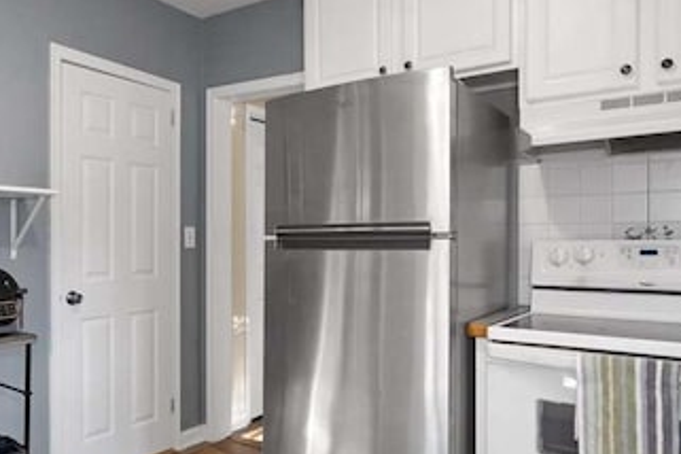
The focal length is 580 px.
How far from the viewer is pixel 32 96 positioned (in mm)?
2449

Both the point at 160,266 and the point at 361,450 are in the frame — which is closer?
the point at 361,450

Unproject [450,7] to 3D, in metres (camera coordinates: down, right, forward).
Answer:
(-0.84, 0.40, 2.40)

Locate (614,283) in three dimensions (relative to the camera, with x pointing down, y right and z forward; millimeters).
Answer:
(208, 947, 2293)

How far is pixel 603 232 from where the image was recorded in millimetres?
2420

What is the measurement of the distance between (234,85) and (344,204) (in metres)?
1.63

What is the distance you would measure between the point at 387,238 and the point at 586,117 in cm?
78

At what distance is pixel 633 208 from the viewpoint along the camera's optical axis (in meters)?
2.38

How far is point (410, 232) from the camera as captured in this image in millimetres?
1927

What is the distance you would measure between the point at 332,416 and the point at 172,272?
1.56 m

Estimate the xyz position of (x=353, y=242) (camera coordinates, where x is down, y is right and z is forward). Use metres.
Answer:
(0.06, 0.03, 2.02)

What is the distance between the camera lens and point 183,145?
10.9 feet

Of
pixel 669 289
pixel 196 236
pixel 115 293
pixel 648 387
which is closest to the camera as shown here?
pixel 648 387

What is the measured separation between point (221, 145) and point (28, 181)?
4.10 ft

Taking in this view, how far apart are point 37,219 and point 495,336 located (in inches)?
77.1

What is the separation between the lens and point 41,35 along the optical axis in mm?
2499

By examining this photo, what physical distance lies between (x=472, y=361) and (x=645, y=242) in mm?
778

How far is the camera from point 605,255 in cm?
232

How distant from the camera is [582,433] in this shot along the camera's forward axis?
1.77 metres

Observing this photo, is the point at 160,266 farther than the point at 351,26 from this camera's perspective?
Yes

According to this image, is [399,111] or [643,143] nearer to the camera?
[399,111]

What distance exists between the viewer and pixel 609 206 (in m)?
2.42

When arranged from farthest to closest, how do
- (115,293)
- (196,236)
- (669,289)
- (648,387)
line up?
(196,236) > (115,293) > (669,289) > (648,387)
